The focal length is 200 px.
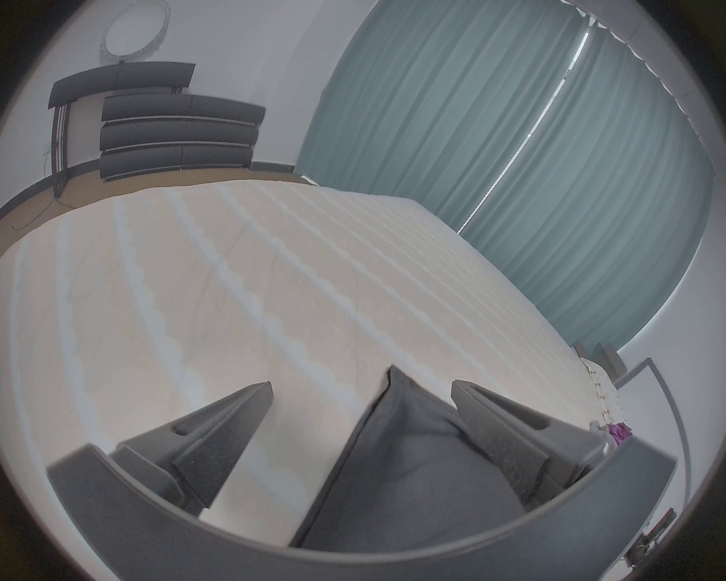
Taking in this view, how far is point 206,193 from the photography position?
0.737 ft

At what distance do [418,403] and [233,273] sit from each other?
8.19 inches

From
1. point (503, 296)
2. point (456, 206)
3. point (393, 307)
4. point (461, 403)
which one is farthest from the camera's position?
point (456, 206)

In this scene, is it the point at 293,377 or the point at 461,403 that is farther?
the point at 293,377

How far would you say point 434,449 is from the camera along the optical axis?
0.131 m

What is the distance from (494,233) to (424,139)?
82.4 centimetres

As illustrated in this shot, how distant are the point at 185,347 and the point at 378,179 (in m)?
1.647

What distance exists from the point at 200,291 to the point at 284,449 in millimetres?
140

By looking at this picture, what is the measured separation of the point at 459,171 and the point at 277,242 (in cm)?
137.3

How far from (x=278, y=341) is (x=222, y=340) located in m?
0.043

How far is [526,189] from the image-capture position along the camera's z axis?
0.913m

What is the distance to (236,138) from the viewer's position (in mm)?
1113

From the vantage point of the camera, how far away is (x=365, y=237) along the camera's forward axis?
0.360 meters

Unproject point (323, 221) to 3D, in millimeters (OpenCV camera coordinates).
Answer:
(-69, -119, 327)

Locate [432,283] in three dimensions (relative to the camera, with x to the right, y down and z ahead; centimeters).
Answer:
(13.2, -1.4, 35.9)

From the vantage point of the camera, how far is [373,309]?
0.748 ft

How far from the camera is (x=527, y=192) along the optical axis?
0.914 meters

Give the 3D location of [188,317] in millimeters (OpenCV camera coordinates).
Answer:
(-134, 21, 119)

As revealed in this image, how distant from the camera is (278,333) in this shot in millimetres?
152

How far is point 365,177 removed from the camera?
58.93 inches

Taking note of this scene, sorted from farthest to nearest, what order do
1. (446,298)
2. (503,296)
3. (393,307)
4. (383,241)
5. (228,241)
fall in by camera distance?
(503,296) > (383,241) > (446,298) > (393,307) > (228,241)

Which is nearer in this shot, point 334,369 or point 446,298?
point 334,369

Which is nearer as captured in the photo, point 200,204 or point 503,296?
point 200,204
